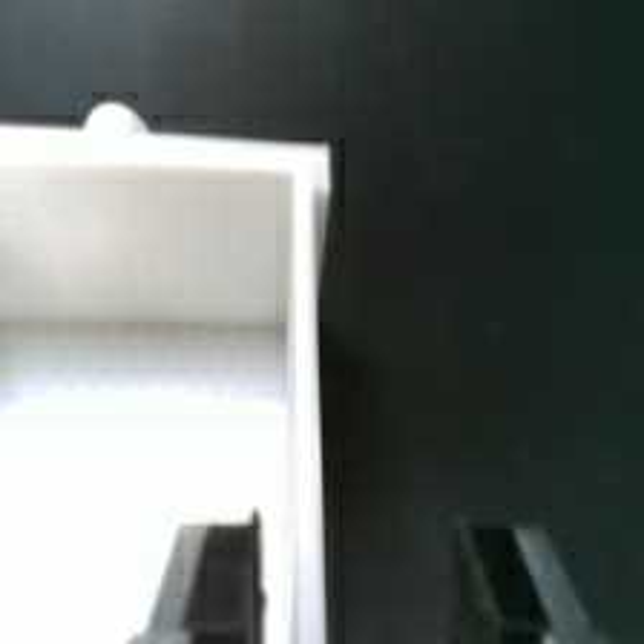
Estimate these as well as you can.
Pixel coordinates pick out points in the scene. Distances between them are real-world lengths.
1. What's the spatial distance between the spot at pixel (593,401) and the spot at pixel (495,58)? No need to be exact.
8 centimeters
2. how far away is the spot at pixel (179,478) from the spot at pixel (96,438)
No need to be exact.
2 centimeters
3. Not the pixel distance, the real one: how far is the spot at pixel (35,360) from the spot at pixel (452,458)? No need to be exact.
12 centimeters
